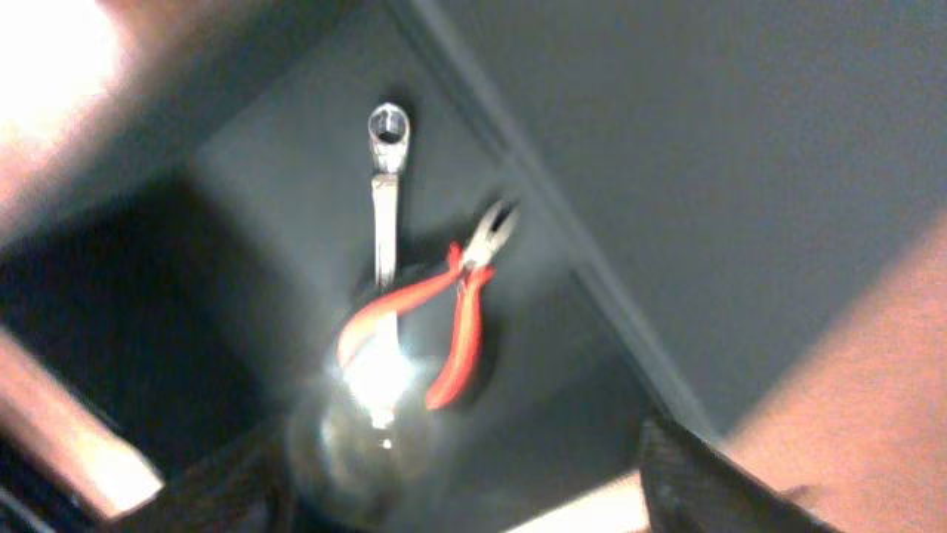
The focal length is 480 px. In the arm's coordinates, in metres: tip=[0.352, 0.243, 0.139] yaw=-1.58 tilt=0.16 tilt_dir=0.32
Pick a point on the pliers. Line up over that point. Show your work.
Pliers: at (468, 271)
Going straight down, the gripper lands at: (485, 260)
Gap right in the picture: about -0.008 m
Gap up in the picture: about -0.006 m
Picture right, in the arm's axes = (cos(yaw), sin(yaw)) = (cos(-1.58), sin(-1.58)) = (-0.009, -1.000)
Picture up, in the arm's axes = (-sin(yaw), cos(yaw)) = (1.000, -0.009)
Move = gap right * picture right + gap up * picture up = -0.008 * (-0.009, -1.000) + (-0.006) * (1.000, -0.009) = (-0.006, 0.008) m
Target = tip + move = (0.352, 0.243) + (-0.006, 0.008) = (0.346, 0.251) m
Length of the move = sqrt((-0.006)^2 + 0.008^2) = 0.010 m
Already lined up (within 0.02 m)? 0.010 < 0.02, so yes
